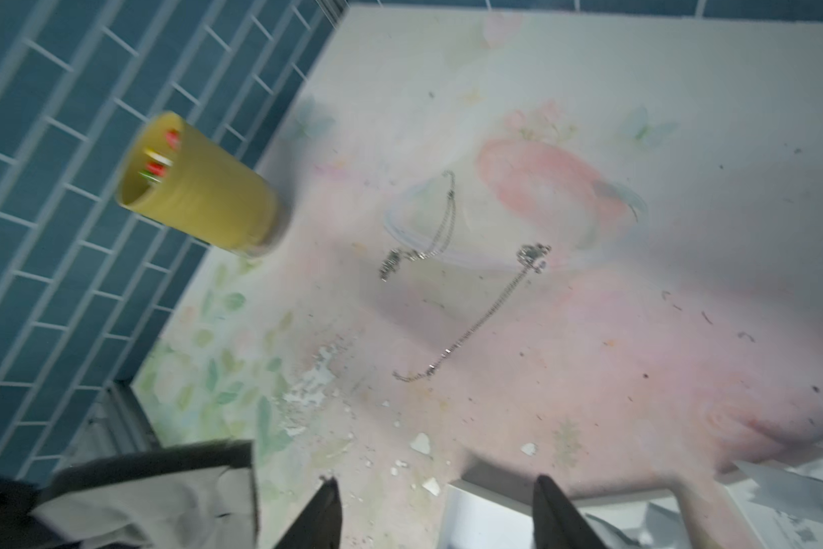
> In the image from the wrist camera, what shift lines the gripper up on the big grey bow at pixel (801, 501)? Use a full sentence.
Aligning the claw with the big grey bow at pixel (801, 501) in the end effector's frame takes 0.220 m right and 0.103 m down.
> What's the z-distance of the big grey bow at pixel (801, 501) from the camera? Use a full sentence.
The distance between the lens and the big grey bow at pixel (801, 501) is 0.201 m.
